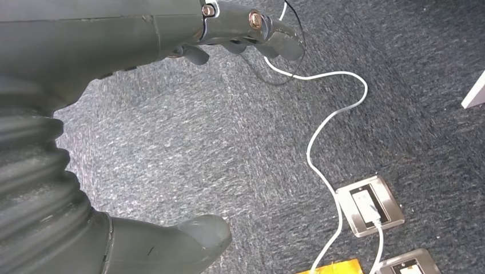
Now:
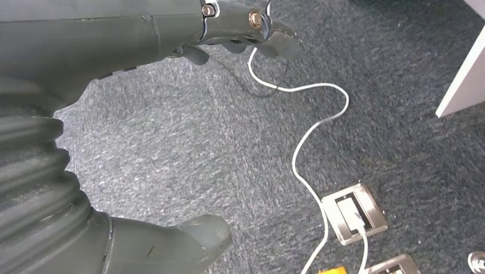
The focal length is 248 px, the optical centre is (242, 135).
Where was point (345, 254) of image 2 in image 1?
[359, 247]
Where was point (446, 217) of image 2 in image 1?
[468, 212]
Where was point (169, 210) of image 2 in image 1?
[181, 197]
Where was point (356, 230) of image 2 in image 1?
[371, 223]
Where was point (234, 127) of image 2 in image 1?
[247, 115]
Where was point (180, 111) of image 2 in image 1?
[193, 98]
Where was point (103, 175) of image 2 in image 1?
[117, 161]
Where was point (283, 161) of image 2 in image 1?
[297, 151]
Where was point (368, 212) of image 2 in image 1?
[384, 205]
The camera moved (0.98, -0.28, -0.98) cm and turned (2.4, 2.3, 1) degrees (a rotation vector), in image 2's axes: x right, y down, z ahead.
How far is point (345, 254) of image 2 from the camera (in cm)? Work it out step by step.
Match in image 1: (359, 247)
Lens distortion: small
With the camera's turn undone = (359, 247) rotated by (-2.4, -2.3, -1) degrees = (351, 256)
Parallax in x = 351 - 345 = 6 px, too small to triangulate
Depth by eye ≈ 53.6 cm
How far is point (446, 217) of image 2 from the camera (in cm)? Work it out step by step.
Match in image 1: (468, 212)
Lens distortion: small
With the camera's turn undone = (468, 212) rotated by (-2.4, -2.3, -1) degrees = (455, 217)
Parallax in x = 455 - 446 = 9 px, too small to triangulate
Depth by eye ≈ 51.9 cm
